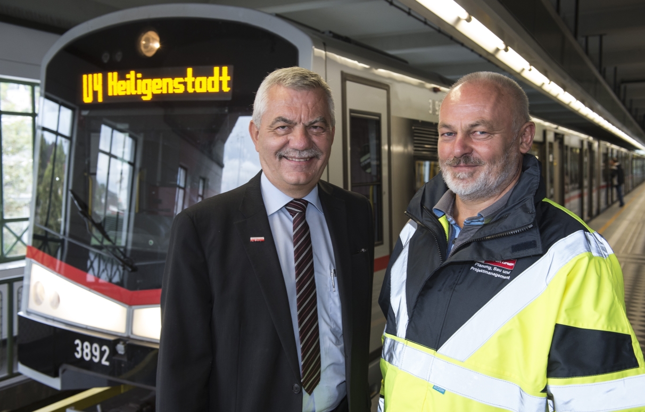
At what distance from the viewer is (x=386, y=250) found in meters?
3.66

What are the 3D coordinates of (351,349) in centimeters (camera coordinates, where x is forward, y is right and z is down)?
(189, 11, 53)

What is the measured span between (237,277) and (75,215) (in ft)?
6.25

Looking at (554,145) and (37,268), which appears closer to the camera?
(37,268)

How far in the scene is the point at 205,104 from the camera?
9.36ft

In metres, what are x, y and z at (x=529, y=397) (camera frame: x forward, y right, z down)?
(1.47, 0.59, 0.55)

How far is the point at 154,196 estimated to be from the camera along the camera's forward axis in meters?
3.00

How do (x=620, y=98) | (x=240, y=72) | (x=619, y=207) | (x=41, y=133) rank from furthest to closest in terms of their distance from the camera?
(x=619, y=207)
(x=620, y=98)
(x=41, y=133)
(x=240, y=72)

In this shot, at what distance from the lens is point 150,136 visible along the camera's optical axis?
3.00 metres

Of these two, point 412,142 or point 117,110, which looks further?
point 412,142

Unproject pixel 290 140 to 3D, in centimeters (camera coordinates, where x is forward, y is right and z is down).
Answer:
(184, -12, -24)

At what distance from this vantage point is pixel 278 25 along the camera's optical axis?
272 cm

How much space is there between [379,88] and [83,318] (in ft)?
7.85

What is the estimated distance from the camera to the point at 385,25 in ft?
24.0

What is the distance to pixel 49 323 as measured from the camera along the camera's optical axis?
10.3 ft

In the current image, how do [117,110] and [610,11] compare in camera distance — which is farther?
[610,11]

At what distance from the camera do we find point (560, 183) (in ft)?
33.7

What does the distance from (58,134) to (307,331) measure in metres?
2.32

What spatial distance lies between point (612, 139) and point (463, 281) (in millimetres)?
30831

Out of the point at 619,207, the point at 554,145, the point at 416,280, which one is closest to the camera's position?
the point at 416,280

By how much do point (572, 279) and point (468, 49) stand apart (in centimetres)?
745

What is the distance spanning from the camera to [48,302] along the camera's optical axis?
320 centimetres

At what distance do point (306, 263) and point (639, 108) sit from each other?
2074 cm
